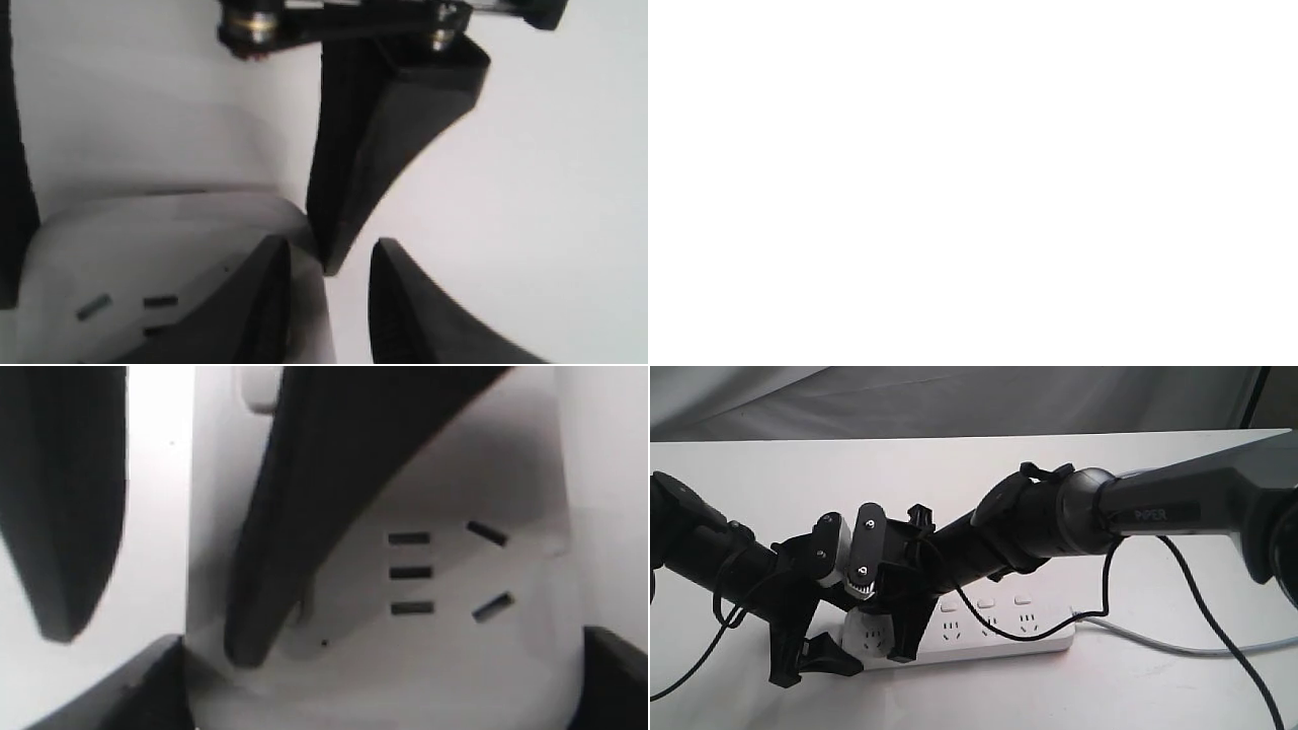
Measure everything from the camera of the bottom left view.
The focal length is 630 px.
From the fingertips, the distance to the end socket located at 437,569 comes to 3 cm.
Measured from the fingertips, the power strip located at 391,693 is 1 cm away.
